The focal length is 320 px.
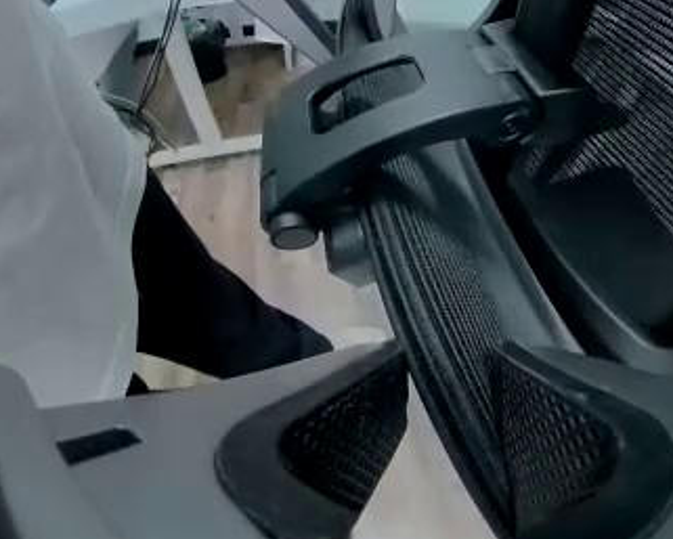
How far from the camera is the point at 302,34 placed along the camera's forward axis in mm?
180

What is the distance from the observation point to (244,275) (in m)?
1.02

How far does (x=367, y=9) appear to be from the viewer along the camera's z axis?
0.17m

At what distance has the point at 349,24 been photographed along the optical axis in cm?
17.7
